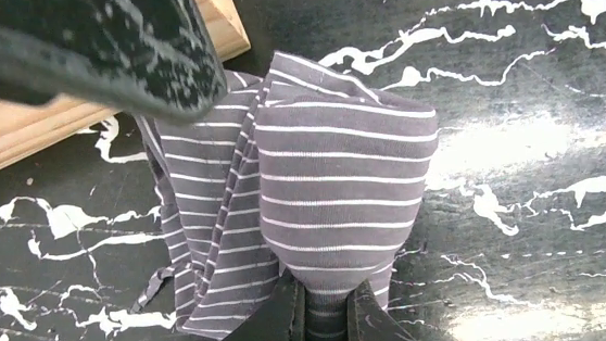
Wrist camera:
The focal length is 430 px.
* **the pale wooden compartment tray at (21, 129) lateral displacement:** Left by 0.114 m.
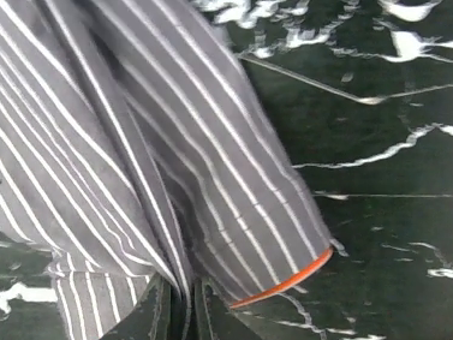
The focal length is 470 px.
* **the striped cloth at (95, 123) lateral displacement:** Left by 0.026 m.
